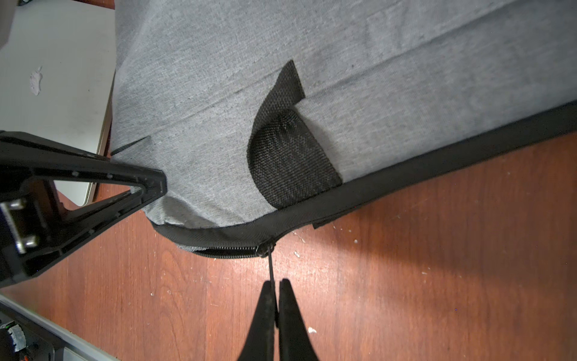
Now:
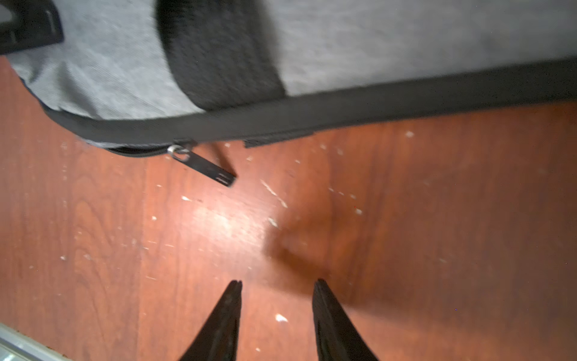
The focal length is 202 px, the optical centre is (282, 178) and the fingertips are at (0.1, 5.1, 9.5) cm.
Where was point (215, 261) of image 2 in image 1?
[259, 287]
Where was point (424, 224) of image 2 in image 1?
[403, 246]
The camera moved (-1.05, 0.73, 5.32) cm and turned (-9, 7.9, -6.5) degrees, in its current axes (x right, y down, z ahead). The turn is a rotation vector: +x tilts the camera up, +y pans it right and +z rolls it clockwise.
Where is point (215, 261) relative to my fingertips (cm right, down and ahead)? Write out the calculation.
In image 1: (259, 287)
Lens distortion: small, but non-square pixels can throw off triangulation
Depth ≈ 12.4 cm
Right of the camera ≈ -4.1 cm
Down from the camera ≈ 4.8 cm
From the fingertips = (right, down, depth) − fingertips = (-4.1, 4.8, 12.4) − (0.1, 5.1, 9.5) = (-4.2, -0.3, 2.9) cm
If I closed now, would that point be between the fingertips? no
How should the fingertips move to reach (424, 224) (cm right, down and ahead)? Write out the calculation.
In image 1: (403, 246)
Lens distortion: small
Corrected for the turn = (403, 246) rotated by (9, -7.9, 6.5) degrees = (358, 219)
Disparity in x = 358 − 424 = -66 px
Pixels from centre = 358 − 282 = 76 px
Depth = (focal length × move right − pixels from centre × move ahead) ÷ disparity = (202 × (-1.05) − 76 × 5.32) ÷ (-66) = (-212.1 − 404.32) ÷ (-66) = -616.42 ÷ (-66) = 9.3 cm
Right of the camera = (x − centre x) × depth ÷ focal length = (424 − 282) × 9.3 ÷ 202 = 6.5 cm
Down from the camera = (y − centre y) × depth ÷ focal length = (224 − 178) × 9.3 ÷ 202 = 2.1 cm
From the fingertips = (right, down, depth) − fingertips = (6.5, 2.1, 9.3) − (0.1, 5.1, 9.5) = (6.4, -3.0, -0.2) cm
If I closed now, would that point be between the fingertips? no
